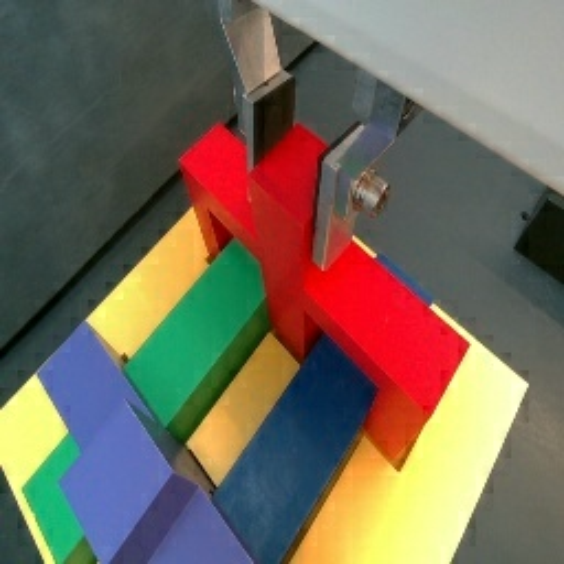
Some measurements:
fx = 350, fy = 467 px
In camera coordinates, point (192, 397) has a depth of 183 millimetres.
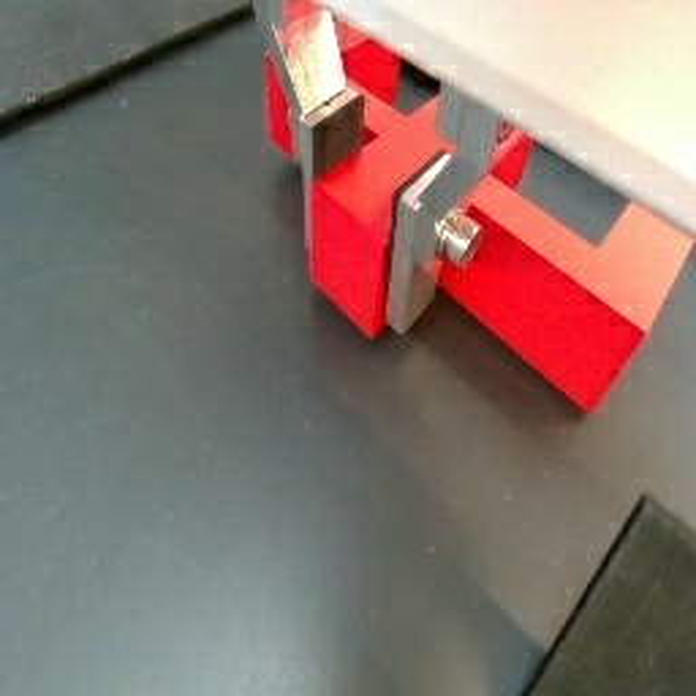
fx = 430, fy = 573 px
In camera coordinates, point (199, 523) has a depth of 115 millimetres.
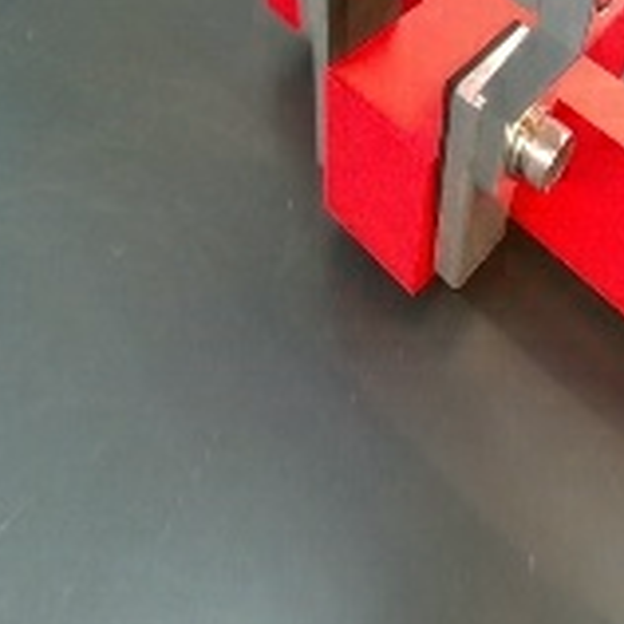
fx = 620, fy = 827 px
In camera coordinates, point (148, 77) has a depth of 199 millimetres.
